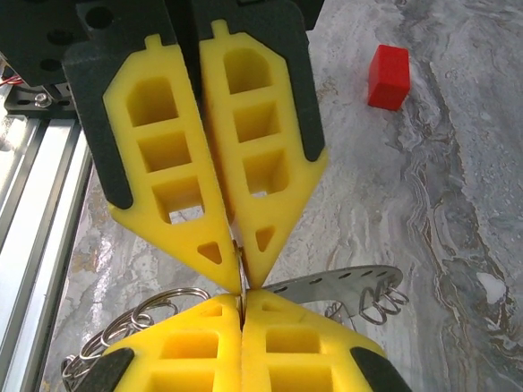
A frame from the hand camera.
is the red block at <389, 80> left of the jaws no
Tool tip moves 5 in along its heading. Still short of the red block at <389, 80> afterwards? yes
